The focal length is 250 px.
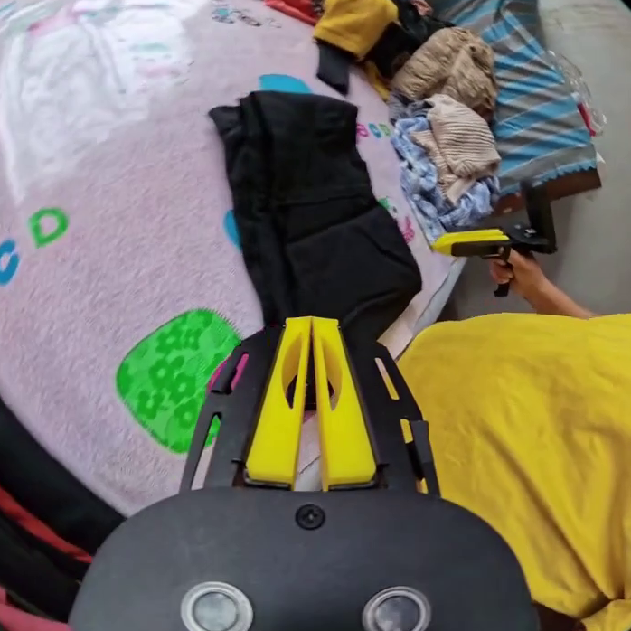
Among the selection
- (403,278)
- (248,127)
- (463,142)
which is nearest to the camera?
(248,127)

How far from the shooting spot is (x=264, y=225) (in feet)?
0.77

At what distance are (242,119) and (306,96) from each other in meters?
0.08

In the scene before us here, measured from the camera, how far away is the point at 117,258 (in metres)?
0.18

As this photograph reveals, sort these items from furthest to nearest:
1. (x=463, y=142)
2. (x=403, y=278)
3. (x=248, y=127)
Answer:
(x=463, y=142) → (x=403, y=278) → (x=248, y=127)

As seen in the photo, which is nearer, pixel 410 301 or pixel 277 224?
pixel 277 224

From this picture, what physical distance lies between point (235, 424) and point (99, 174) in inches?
10.37

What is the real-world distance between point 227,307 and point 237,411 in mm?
172

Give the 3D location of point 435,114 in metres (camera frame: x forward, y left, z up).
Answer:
(0.445, -0.281, 0.464)

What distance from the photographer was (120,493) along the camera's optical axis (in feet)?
0.46

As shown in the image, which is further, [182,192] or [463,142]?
[463,142]

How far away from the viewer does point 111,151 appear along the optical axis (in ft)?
0.56

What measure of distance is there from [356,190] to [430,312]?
272mm

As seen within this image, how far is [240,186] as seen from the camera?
0.22 meters

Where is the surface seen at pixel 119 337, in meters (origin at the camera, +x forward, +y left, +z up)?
(0.167, 0.157, -0.016)

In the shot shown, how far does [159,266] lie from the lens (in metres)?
0.20

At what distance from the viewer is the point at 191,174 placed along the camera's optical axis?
8.72 inches

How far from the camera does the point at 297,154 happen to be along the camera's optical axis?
23.2cm

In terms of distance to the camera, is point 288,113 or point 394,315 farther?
point 394,315

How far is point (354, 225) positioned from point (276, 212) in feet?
0.33

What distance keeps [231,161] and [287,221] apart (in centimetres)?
8.6

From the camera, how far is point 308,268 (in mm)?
258

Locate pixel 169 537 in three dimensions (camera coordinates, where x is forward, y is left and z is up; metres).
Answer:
(0.036, 0.031, -0.048)
